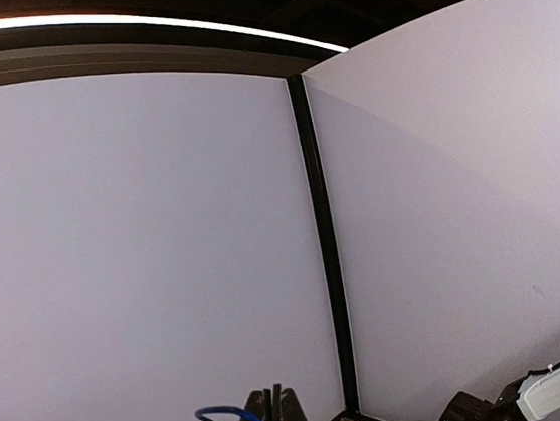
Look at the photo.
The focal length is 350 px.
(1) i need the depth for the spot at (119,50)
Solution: 2404 millimetres or so.
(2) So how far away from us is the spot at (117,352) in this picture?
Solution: Its depth is about 523 millimetres.
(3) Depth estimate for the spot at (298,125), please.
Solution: 862 millimetres, roughly.
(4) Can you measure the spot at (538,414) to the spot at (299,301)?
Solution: About 586 millimetres.
